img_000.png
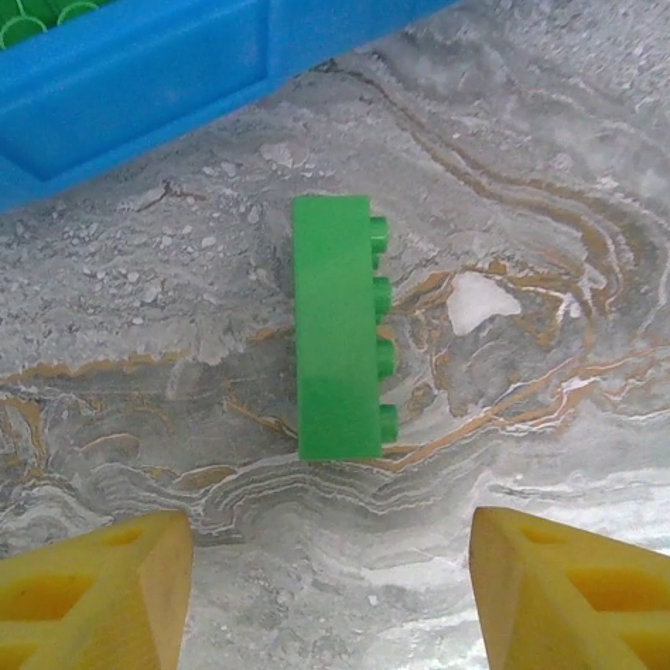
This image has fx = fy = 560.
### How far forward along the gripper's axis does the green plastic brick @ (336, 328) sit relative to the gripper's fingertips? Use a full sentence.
Along the tool axis, the green plastic brick @ (336, 328) sits beyond the tool tip by 5 centimeters.

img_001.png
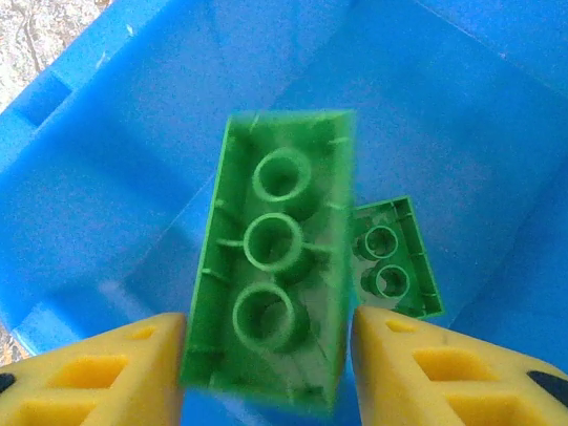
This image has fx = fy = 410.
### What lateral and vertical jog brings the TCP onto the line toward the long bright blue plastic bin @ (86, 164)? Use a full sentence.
To aim the arm at the long bright blue plastic bin @ (86, 164), jog it 5 centimeters left and 3 centimeters up.

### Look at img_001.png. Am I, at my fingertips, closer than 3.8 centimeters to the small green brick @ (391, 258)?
No.

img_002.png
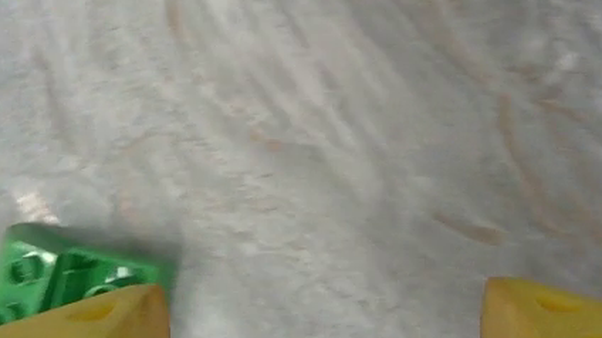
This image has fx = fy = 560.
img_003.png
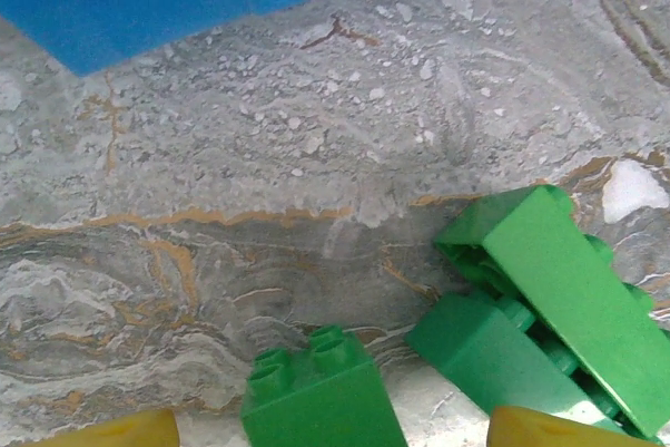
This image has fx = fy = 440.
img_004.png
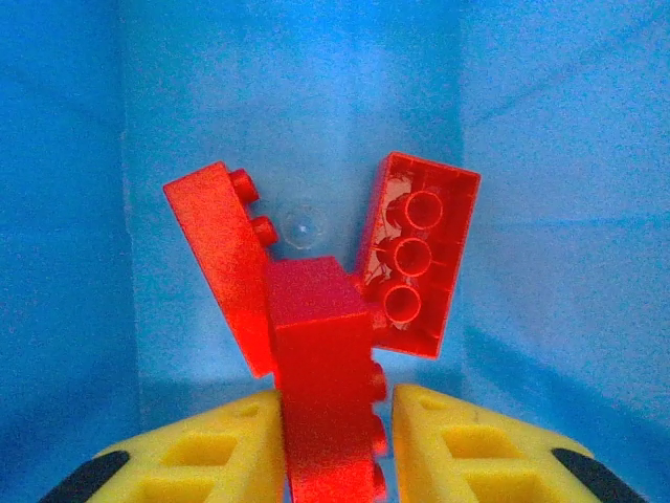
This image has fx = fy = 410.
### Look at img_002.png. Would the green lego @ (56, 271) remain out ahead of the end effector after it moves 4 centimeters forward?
Yes.

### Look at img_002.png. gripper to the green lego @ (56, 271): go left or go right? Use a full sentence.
The side of the gripper that the green lego @ (56, 271) is on is the left.

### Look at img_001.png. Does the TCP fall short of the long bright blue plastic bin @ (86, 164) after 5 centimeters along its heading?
No.

